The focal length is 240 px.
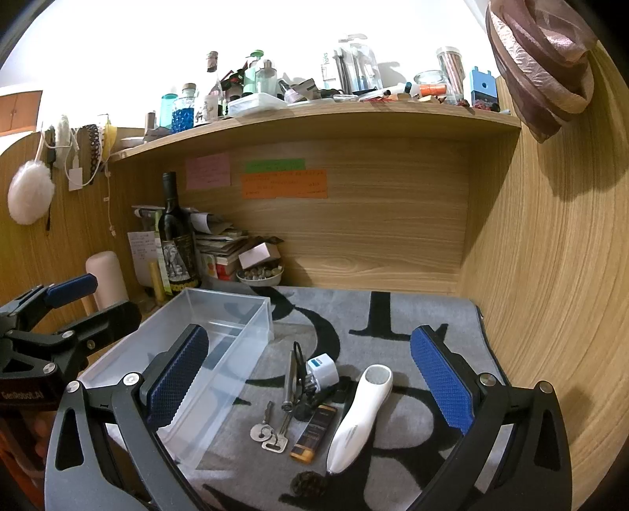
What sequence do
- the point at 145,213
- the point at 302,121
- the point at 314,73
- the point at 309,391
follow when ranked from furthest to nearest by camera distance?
the point at 145,213
the point at 314,73
the point at 302,121
the point at 309,391

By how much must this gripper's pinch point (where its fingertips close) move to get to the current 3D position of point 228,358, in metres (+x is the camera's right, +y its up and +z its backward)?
(-0.089, -0.072, -0.115)

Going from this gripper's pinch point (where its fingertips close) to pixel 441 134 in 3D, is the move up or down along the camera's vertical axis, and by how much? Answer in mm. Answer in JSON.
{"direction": "up", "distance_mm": 264}

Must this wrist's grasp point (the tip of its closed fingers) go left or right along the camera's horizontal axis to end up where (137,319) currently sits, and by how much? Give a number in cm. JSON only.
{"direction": "left", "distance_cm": 10.2}

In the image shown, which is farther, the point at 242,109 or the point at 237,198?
the point at 237,198

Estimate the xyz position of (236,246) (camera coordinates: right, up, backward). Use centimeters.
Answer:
(-16.1, 3.2, -53.4)

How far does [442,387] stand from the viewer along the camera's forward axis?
7.3cm

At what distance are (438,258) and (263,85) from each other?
0.52 metres

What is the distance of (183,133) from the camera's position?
32.2 cm

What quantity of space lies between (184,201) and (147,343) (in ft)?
1.51

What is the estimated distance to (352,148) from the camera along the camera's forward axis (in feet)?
1.55

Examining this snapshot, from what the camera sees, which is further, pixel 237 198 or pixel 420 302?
pixel 237 198

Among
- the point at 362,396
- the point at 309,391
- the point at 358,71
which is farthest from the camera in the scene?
the point at 358,71

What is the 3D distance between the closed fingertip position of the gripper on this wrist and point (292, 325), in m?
0.30

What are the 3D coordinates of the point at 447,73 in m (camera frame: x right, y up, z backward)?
(0.266, 0.358, -0.302)

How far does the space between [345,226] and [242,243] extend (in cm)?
24.1

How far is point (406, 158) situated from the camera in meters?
0.45

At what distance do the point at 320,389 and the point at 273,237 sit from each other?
1.197 feet

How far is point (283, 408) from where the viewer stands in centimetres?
24.6

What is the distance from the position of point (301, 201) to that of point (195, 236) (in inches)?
10.16

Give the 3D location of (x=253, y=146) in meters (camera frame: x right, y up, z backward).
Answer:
(-0.129, 0.271, -0.523)

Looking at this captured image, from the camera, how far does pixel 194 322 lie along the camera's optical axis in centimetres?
40.0

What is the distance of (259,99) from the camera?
0.26m

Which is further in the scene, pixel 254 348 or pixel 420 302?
pixel 420 302

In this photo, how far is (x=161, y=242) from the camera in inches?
17.03

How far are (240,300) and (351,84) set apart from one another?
0.46 meters

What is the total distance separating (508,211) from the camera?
272 millimetres
